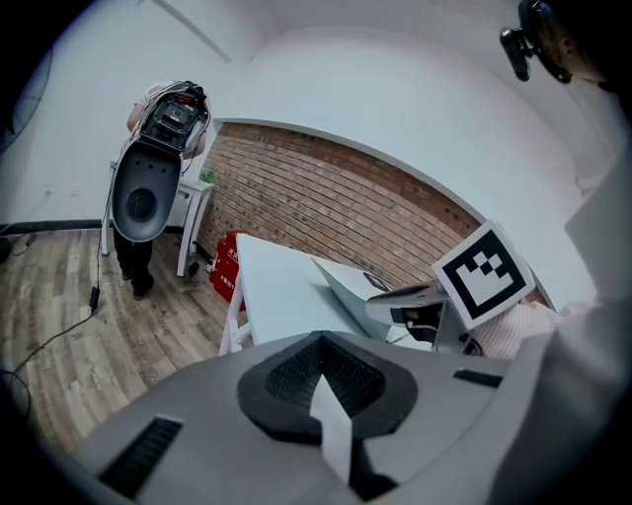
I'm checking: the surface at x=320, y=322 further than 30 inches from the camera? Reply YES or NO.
NO
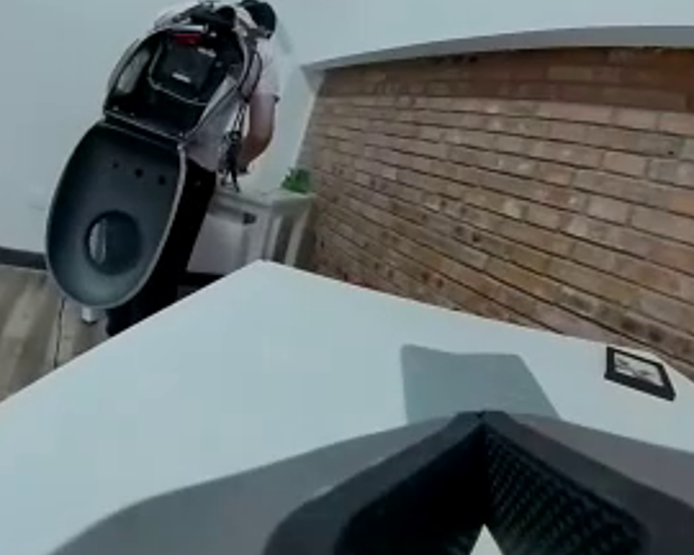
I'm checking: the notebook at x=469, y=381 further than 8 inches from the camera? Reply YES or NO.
YES
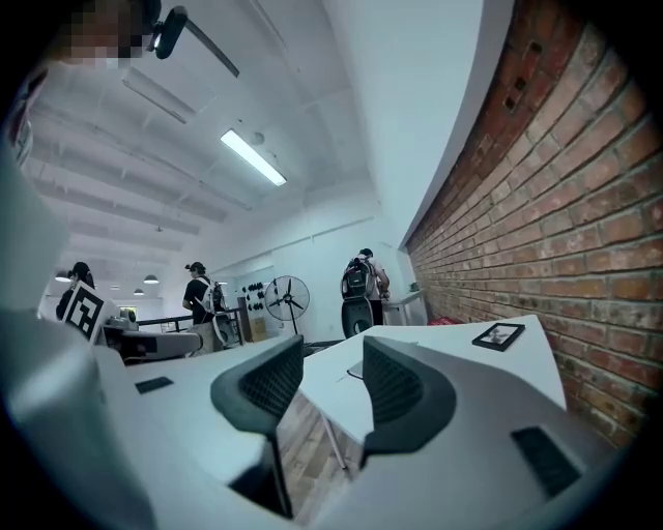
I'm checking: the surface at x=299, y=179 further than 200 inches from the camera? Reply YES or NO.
NO
